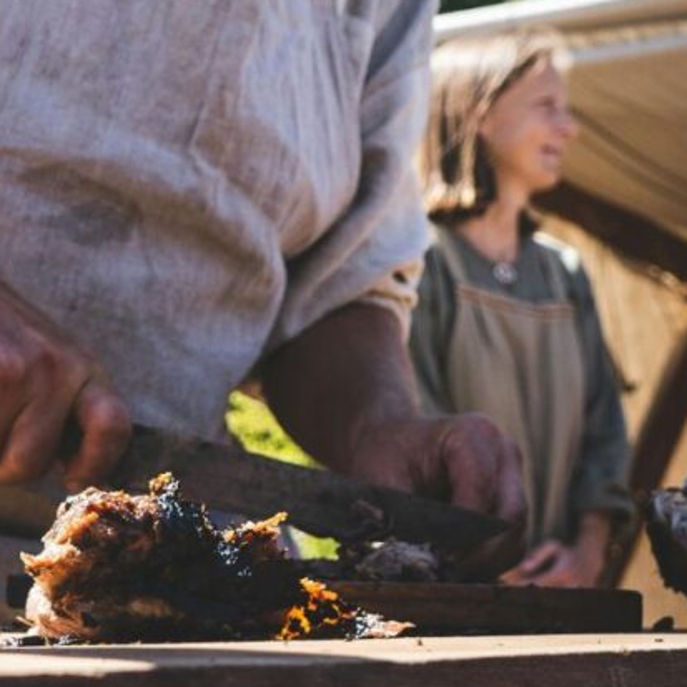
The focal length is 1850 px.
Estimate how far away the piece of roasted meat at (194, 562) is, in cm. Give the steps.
Endpoints: (34, 633), (411, 626)
True size ≈ 29.6 cm
Size in pixels = √((411 - 34)² + (633 - 626)²) = 377 px
Depth = focal length · true size / size in pixels = 1850 · 29.6 / 377 = 145.3 cm
